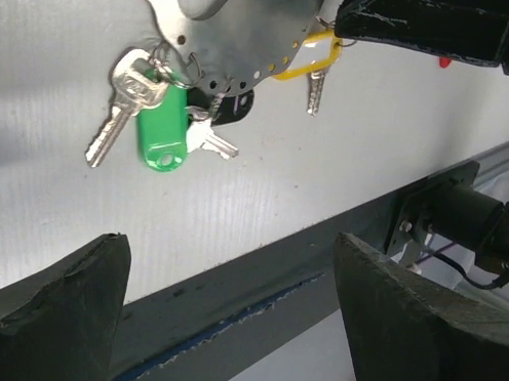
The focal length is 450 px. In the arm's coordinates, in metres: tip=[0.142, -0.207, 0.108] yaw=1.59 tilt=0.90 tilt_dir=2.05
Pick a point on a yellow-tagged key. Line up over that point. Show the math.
Yellow-tagged key: at (303, 58)
Going straight down, the gripper lands at: (99, 170)
Gap right in the image ~ 0.128 m
Gap up in the image ~ 0.029 m
Image right, in the arm's axes = (cos(yaw), sin(yaw)) = (cos(1.59), sin(1.59)) = (-0.019, 1.000)
Image up, in the arm's axes = (-sin(yaw), cos(yaw)) = (-1.000, -0.019)
Move = gap right * image right + gap up * image up = 0.128 * (-0.019, 1.000) + 0.029 * (-1.000, -0.019) = (-0.031, 0.127) m
Goal = tip + move = (0.142, -0.207) + (-0.031, 0.127) = (0.111, -0.080) m
Length of the move = sqrt((-0.031)**2 + 0.127**2) = 0.131 m
Already lined up (within 0.02 m)? 0.131 >= 0.02, so no
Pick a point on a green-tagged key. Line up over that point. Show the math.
Green-tagged key: at (162, 122)
Going straight down, the gripper lands at: (99, 170)
Gap right in the image ~ 0.029 m
Gap up in the image ~ 0.017 m
Image right, in the arm's axes = (cos(yaw), sin(yaw)) = (cos(1.59), sin(1.59)) = (-0.019, 1.000)
Image up, in the arm's axes = (-sin(yaw), cos(yaw)) = (-1.000, -0.019)
Move = gap right * image right + gap up * image up = 0.029 * (-0.019, 1.000) + 0.017 * (-1.000, -0.019) = (-0.018, 0.029) m
Goal = tip + move = (0.142, -0.207) + (-0.018, 0.029) = (0.124, -0.178) m
Length of the move = sqrt((-0.018)**2 + 0.029**2) = 0.034 m
Already lined up (within 0.02 m)? 0.034 >= 0.02, so no
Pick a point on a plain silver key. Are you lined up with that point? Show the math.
Plain silver key: at (116, 117)
Going straight down, the gripper lands at: (99, 170)
Gap right in the image ~ 0.010 m
Gap up in the image ~ 0.023 m
Image right, in the arm's axes = (cos(yaw), sin(yaw)) = (cos(1.59), sin(1.59)) = (-0.019, 1.000)
Image up, in the arm's axes = (-sin(yaw), cos(yaw)) = (-1.000, -0.019)
Move = gap right * image right + gap up * image up = 0.010 * (-0.019, 1.000) + 0.023 * (-1.000, -0.019) = (-0.023, 0.010) m
Goal = tip + move = (0.142, -0.207) + (-0.023, 0.010) = (0.119, -0.197) m
Length of the move = sqrt((-0.023)**2 + 0.010**2) = 0.025 m
Lined up (within 0.02 m)? 0.025 >= 0.02, so no
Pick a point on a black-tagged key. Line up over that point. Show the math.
Black-tagged key: at (229, 107)
Going straight down, the gripper lands at: (99, 170)
Gap right in the image ~ 0.073 m
Gap up in the image ~ 0.013 m
Image right, in the arm's axes = (cos(yaw), sin(yaw)) = (cos(1.59), sin(1.59)) = (-0.019, 1.000)
Image up, in the arm's axes = (-sin(yaw), cos(yaw)) = (-1.000, -0.019)
Move = gap right * image right + gap up * image up = 0.073 * (-0.019, 1.000) + 0.013 * (-1.000, -0.019) = (-0.014, 0.073) m
Goal = tip + move = (0.142, -0.207) + (-0.014, 0.073) = (0.128, -0.134) m
Length of the move = sqrt((-0.014)**2 + 0.073**2) = 0.074 m
Already lined up (within 0.02 m)? 0.074 >= 0.02, so no
